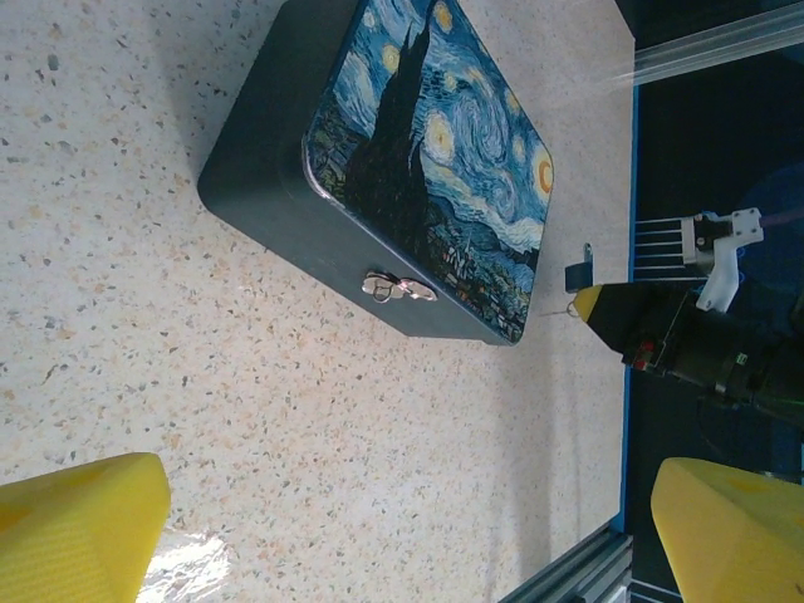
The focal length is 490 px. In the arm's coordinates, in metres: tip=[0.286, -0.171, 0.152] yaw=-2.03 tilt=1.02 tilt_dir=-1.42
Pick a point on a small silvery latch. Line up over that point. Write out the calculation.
Small silvery latch: pixel (400, 287)
Where the gripper would land: (108, 402)
Gap right in the picture ≈ 0.099 m
Gap up in the picture ≈ 0.046 m
Picture right, in the arm's axes = (cos(yaw), sin(yaw)) = (cos(-2.03), sin(-2.03)) = (-0.443, -0.896)
Picture up, in the arm's axes = (-sin(yaw), cos(yaw)) = (0.896, -0.443)
Move = gap right × picture right + gap up × picture up = 0.099 × (-0.443, -0.896) + 0.046 × (0.896, -0.443) = (-0.003, -0.109) m
Goal = tip + move = (0.286, -0.171) + (-0.003, -0.109) = (0.283, -0.280) m
Distance to move = √((-0.003)² + (-0.109)²) = 0.109 m
Already lined up (within 0.02 m)? 0.109 ≥ 0.02, so no
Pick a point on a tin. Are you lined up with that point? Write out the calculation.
Tin: pixel (378, 151)
Where the gripper would land: (108, 402)
Gap right in the picture ≈ 0.063 m
Gap up in the picture ≈ 0.095 m
Picture right, in the arm's axes = (cos(yaw), sin(yaw)) = (cos(-2.03), sin(-2.03)) = (-0.443, -0.896)
Picture up, in the arm's axes = (-sin(yaw), cos(yaw)) = (0.896, -0.443)
Move = gap right × picture right + gap up × picture up = 0.063 × (-0.443, -0.896) + 0.095 × (0.896, -0.443) = (0.057, -0.099) m
Goal = tip + move = (0.286, -0.171) + (0.057, -0.099) = (0.343, -0.270) m
Distance to move = √(0.057² + (-0.099)²) = 0.114 m
Lined up (within 0.02 m)? 0.114 ≥ 0.02, so no
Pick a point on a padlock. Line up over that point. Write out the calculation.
Padlock: pixel (578, 271)
Where the gripper would land: (108, 402)
Gap right in the picture ≈ 0.371 m
Gap up in the picture ≈ 0.074 m
Picture right, in the arm's axes = (cos(yaw), sin(yaw)) = (cos(-2.03), sin(-2.03)) = (-0.443, -0.896)
Picture up, in the arm's axes = (-sin(yaw), cos(yaw)) = (0.896, -0.443)
Move = gap right × picture right + gap up × picture up = 0.371 × (-0.443, -0.896) + 0.074 × (0.896, -0.443) = (-0.098, -0.365) m
Goal = tip + move = (0.286, -0.171) + (-0.098, -0.365) = (0.188, -0.536) m
Distance to move = √((-0.098)² + (-0.365)²) = 0.378 m
Already lined up (within 0.02 m)? 0.378 ≥ 0.02, so no
